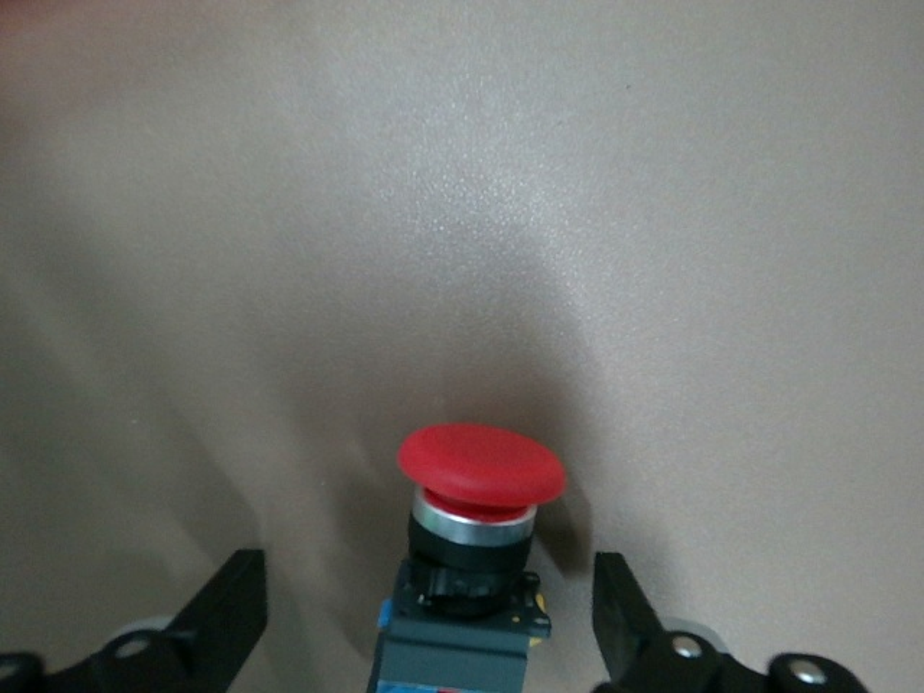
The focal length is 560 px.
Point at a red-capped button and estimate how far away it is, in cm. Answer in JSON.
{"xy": [480, 474], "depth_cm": 12.0}
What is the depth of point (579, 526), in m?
0.15
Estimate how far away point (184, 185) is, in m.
0.14
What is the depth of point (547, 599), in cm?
15.3
